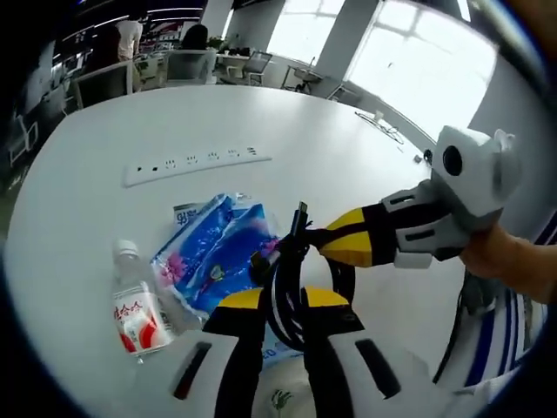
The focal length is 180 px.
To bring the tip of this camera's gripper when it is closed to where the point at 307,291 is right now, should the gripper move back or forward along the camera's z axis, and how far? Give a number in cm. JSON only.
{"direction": "back", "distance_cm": 2.8}

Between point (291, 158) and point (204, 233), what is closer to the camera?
point (204, 233)

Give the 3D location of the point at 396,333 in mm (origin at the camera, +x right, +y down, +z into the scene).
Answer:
(173, 191, 192)

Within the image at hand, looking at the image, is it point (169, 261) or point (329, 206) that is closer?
point (169, 261)

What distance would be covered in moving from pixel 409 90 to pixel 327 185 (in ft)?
7.40

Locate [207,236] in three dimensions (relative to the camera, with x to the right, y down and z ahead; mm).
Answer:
(-80, 30, 182)

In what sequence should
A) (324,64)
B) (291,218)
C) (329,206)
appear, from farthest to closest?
(324,64)
(329,206)
(291,218)

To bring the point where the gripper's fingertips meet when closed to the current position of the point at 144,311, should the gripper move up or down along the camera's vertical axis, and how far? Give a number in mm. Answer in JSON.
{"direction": "down", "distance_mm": 32}

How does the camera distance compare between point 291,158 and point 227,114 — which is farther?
point 227,114

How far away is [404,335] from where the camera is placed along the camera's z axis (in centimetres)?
18.9

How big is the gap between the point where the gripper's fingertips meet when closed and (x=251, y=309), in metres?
0.05

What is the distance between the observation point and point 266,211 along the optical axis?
27.6 cm

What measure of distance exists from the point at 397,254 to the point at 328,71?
3.00 metres

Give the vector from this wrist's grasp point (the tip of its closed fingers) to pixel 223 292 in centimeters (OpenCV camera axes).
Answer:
(-5.5, 3.0, 3.3)

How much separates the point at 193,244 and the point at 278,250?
0.11 meters

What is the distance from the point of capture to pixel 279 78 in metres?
2.81

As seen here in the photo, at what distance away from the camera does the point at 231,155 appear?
1.112 feet

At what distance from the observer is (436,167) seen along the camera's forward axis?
11.5 cm

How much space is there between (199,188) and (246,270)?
0.505 ft

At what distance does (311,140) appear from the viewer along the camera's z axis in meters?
0.49

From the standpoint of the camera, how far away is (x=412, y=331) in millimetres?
196

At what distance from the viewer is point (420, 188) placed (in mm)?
141

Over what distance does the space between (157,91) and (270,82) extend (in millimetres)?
3066

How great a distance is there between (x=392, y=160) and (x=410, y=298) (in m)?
0.60

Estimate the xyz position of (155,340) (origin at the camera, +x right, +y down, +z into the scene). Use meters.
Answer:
(-0.097, 0.100, 0.086)

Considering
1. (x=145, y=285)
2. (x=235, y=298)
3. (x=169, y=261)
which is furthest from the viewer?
(x=169, y=261)

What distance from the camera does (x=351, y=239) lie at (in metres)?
0.14
